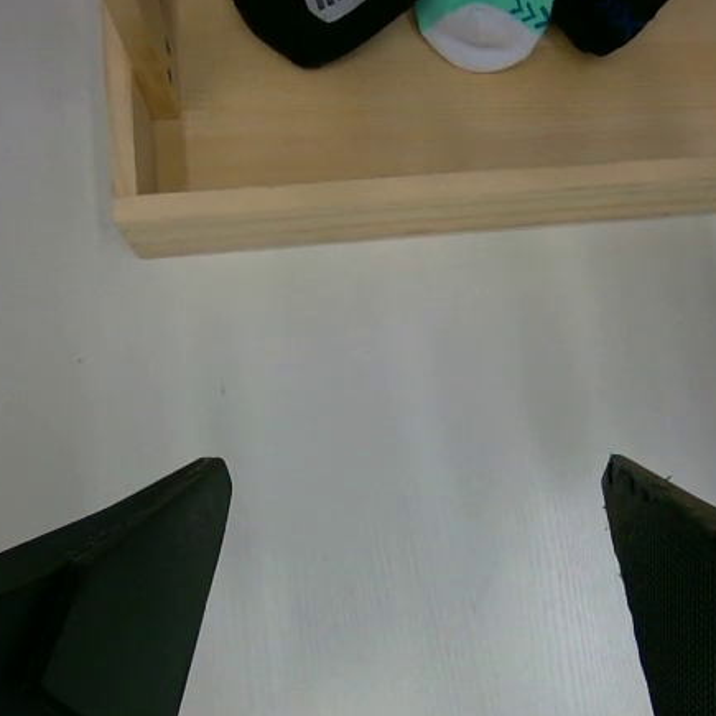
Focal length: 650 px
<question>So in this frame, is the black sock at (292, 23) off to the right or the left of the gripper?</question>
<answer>Left.</answer>
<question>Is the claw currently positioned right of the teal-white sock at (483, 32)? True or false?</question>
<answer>False.</answer>
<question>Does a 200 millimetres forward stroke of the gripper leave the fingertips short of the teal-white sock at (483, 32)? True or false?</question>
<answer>True.</answer>
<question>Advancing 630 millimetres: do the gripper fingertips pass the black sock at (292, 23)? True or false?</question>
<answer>True.</answer>
